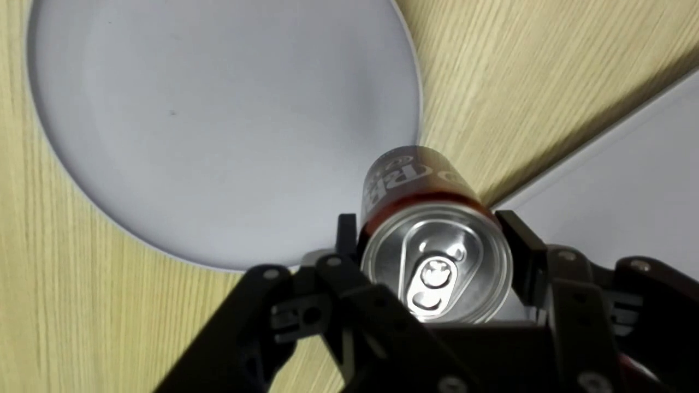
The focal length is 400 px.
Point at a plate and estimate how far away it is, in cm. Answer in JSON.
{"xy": [218, 136], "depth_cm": 29.4}
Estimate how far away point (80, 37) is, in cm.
26.1
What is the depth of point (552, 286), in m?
0.104
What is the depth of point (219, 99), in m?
0.281
